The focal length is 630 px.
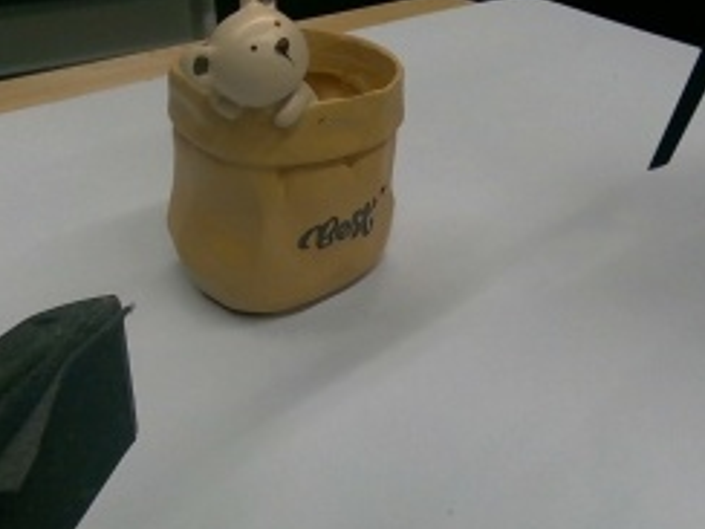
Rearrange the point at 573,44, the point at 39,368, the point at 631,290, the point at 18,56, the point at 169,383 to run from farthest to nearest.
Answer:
the point at 18,56
the point at 573,44
the point at 631,290
the point at 169,383
the point at 39,368

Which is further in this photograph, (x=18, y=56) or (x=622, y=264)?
(x=18, y=56)

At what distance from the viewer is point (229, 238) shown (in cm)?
20.7

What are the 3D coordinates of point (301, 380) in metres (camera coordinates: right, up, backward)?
(-0.016, -0.037, -0.202)

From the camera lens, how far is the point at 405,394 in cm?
19.9

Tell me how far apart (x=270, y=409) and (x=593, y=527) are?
0.098 m

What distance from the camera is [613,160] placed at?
13.35 inches

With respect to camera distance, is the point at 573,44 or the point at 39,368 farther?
the point at 573,44

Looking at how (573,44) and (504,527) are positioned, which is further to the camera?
(573,44)

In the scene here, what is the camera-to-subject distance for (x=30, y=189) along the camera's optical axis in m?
0.287

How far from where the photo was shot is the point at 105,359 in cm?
8.3

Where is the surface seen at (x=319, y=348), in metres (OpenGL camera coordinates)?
(-0.011, -0.029, -0.214)

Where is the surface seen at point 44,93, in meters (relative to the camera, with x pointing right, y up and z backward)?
(-0.198, 0.110, -0.417)

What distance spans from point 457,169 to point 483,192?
0.025 meters

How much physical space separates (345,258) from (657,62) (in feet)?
1.236

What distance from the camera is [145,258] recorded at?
250 mm

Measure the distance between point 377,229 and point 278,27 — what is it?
0.085 meters

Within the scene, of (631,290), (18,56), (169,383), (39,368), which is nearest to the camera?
(39,368)

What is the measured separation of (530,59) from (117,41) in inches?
58.32

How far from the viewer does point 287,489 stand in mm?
170

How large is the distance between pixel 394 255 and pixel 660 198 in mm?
149

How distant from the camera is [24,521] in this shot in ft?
0.218

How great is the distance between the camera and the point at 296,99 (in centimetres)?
18.0
